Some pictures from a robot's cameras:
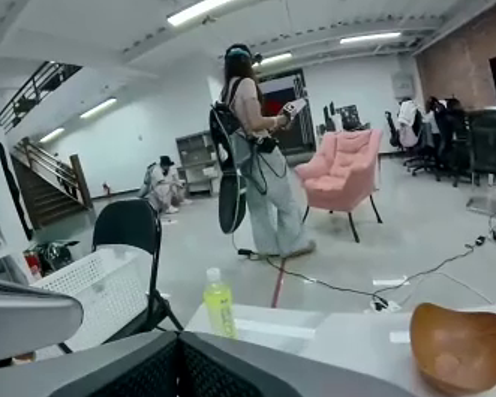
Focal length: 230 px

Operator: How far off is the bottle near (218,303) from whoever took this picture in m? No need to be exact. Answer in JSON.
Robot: {"answer_m": 0.5}
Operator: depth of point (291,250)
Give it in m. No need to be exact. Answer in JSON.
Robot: {"answer_m": 1.8}
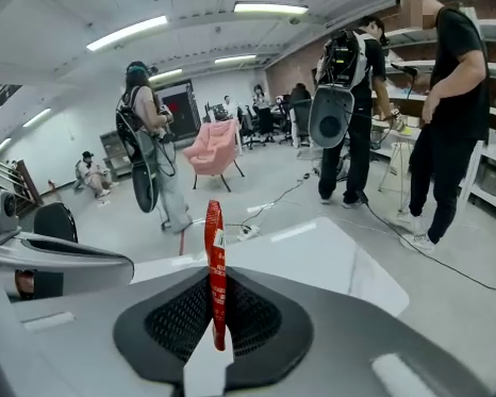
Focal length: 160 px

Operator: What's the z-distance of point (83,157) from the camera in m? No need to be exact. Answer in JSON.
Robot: {"answer_m": 2.3}
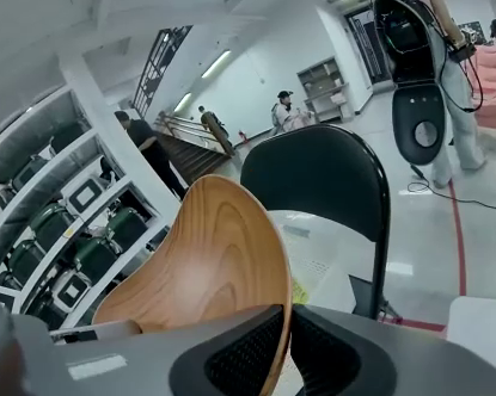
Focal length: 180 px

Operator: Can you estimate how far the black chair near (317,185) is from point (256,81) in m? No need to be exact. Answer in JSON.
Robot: {"answer_m": 4.8}
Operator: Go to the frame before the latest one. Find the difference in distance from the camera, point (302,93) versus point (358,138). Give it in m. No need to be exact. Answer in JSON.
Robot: {"answer_m": 1.7}
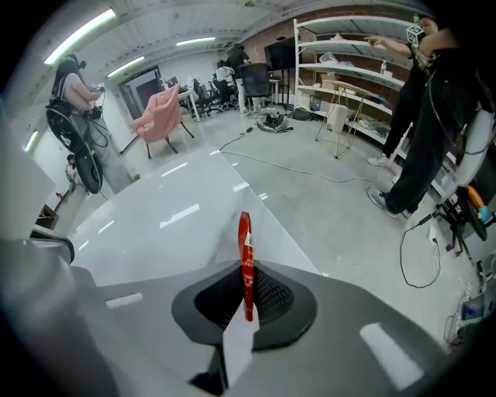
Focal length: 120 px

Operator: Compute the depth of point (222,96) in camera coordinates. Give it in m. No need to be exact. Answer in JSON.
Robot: {"answer_m": 2.7}
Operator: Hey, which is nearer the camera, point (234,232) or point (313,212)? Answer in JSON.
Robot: {"answer": "point (234,232)"}
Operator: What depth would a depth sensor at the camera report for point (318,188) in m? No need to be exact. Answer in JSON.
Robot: {"answer_m": 0.7}
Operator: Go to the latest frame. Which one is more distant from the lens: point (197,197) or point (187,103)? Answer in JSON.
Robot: {"answer": "point (187,103)"}
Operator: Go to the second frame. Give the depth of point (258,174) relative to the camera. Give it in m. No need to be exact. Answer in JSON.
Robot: {"answer_m": 2.4}
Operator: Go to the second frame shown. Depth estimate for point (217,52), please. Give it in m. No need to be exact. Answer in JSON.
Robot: {"answer_m": 3.5}
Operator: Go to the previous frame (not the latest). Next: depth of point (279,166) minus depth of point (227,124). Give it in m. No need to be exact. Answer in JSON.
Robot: {"answer_m": -5.1}
